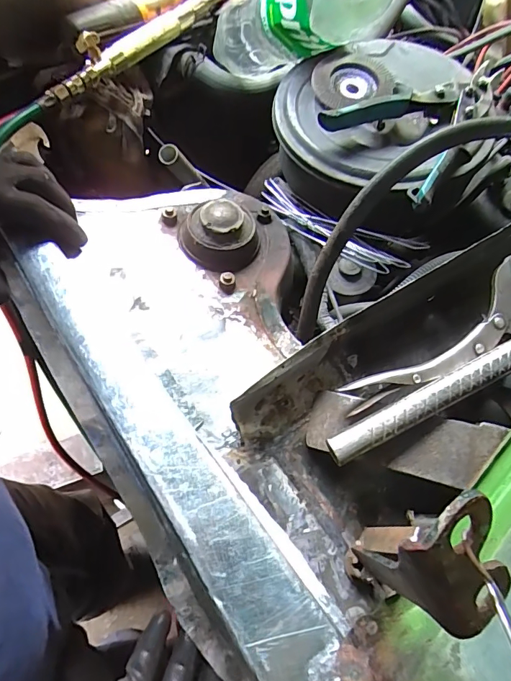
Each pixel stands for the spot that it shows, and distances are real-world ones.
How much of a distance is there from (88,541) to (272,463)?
0.529 meters

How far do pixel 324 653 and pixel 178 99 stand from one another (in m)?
0.711

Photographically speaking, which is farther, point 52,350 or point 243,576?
point 52,350

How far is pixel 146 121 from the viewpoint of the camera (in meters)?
0.657

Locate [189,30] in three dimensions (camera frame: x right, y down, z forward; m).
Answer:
(-0.096, -0.452, 0.631)

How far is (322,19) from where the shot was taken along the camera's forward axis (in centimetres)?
45.7

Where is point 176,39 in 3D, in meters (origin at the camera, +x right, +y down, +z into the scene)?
(-0.113, -0.430, 0.619)

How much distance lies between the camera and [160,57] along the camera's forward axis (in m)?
0.624

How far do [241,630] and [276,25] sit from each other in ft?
1.935

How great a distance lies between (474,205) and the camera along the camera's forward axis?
1.935 feet

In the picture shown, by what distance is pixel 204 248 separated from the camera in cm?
40.7

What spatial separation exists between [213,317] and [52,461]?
0.936 metres

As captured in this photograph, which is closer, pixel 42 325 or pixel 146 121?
pixel 42 325

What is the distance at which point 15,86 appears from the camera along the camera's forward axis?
601mm

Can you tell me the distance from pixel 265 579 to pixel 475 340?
0.791 ft

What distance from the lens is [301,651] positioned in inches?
9.37

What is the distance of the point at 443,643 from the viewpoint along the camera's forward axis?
0.210m

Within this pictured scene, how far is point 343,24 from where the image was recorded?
46.1 cm

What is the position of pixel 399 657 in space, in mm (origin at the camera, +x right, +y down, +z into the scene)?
(75, 165, 224)

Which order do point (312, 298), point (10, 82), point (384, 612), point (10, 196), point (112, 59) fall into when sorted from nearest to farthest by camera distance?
point (384, 612) → point (10, 196) → point (312, 298) → point (112, 59) → point (10, 82)

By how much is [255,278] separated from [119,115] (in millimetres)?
385

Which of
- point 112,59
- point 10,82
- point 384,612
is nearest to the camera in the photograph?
point 384,612
